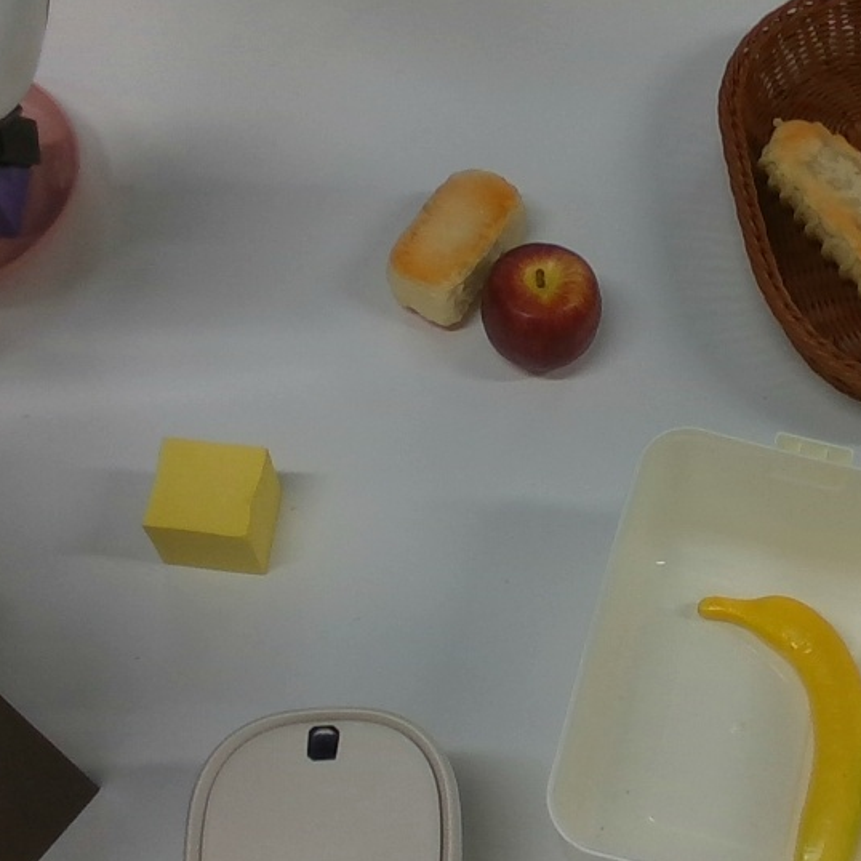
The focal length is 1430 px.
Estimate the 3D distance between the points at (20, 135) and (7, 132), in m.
0.015
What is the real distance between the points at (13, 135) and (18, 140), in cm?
0.4
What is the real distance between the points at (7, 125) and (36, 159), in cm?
3.7
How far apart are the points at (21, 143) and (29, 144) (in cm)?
2.0
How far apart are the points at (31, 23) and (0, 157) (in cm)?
20.9
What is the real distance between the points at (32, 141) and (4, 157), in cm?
4.6
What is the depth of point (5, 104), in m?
0.676
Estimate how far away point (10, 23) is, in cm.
65.0
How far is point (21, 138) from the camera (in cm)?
87.3
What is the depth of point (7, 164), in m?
0.898
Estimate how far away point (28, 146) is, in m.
0.892
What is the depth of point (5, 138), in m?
0.856
